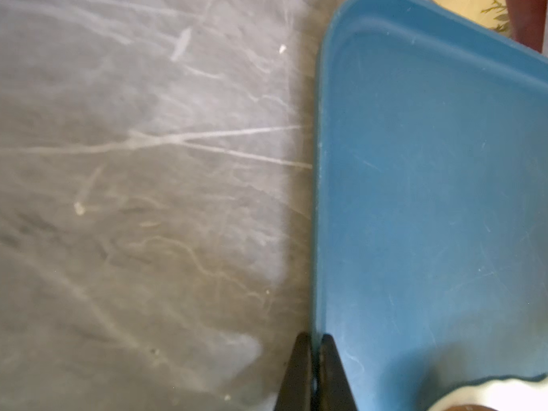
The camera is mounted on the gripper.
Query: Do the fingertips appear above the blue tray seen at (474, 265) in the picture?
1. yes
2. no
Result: 2
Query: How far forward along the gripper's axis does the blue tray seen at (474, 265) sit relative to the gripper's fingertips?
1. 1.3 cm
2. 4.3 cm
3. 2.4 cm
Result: 2
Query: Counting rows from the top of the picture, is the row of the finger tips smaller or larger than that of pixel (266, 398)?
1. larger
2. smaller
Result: 2
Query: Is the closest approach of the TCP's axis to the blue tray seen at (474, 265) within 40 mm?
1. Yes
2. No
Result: 2
